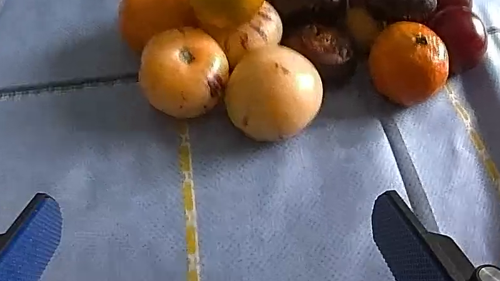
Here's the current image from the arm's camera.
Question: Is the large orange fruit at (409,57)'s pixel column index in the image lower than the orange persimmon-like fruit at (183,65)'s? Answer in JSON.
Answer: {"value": "no"}

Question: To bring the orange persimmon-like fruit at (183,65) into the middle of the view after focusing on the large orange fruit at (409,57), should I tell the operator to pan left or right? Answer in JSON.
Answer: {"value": "left"}

